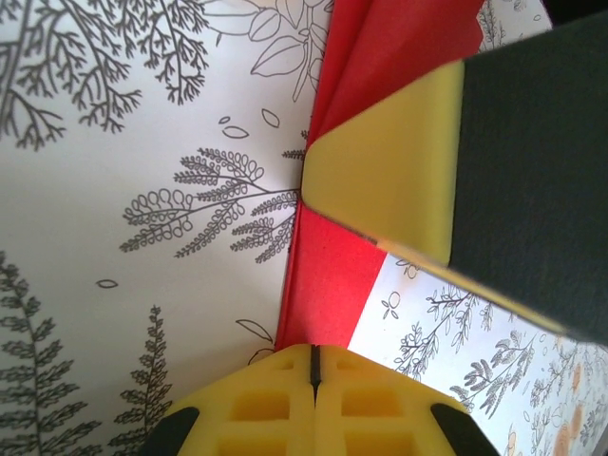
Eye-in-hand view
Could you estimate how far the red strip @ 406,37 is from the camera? 116 millimeters
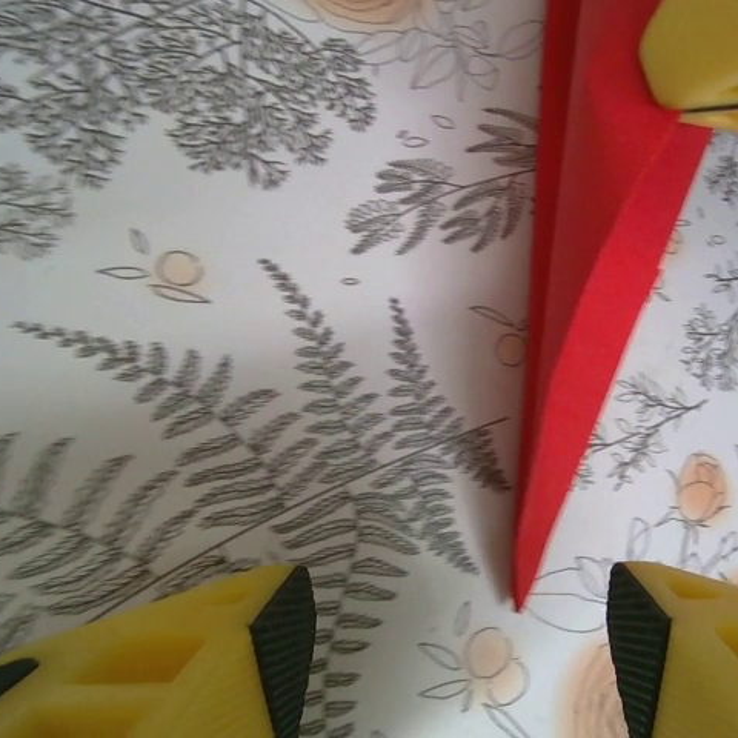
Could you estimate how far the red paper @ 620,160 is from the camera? 117 millimeters
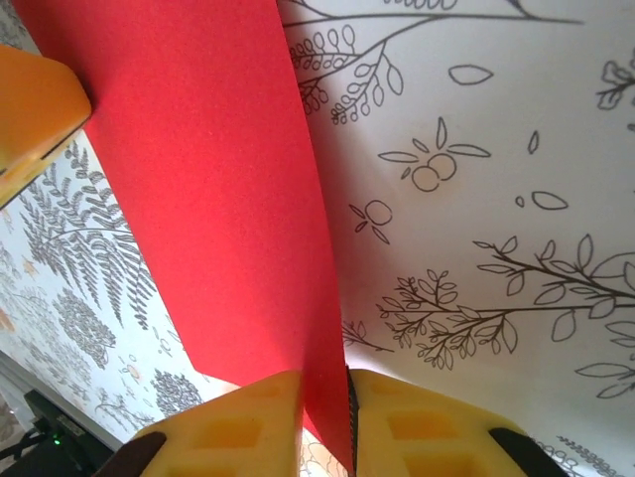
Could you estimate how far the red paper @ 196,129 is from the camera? 97 millimeters
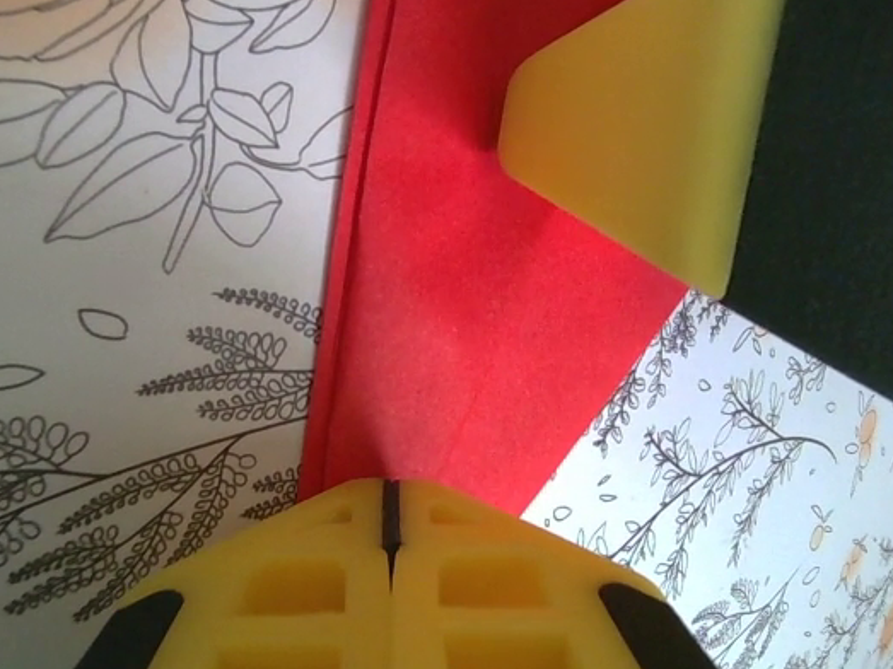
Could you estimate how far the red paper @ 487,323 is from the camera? 104 millimeters
